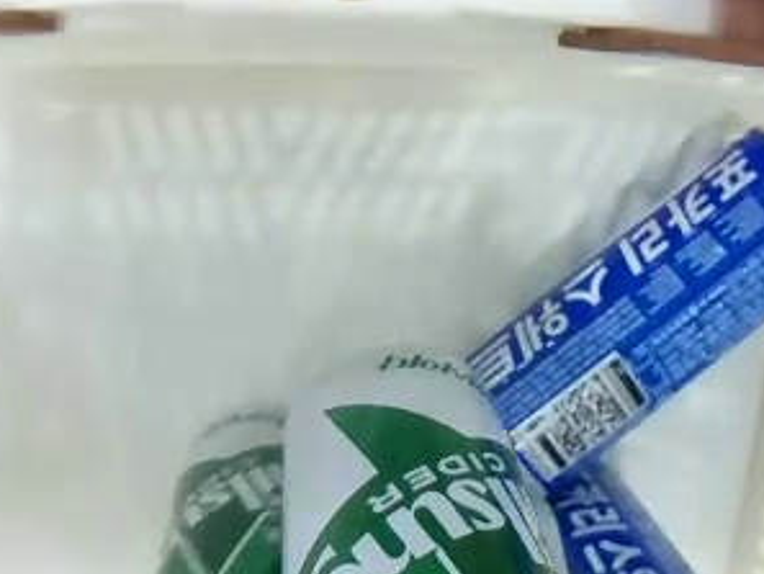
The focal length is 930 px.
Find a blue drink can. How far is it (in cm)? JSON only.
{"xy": [742, 232], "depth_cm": 27.6}
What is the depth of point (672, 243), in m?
0.284
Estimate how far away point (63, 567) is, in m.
0.317
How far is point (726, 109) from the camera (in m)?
0.300
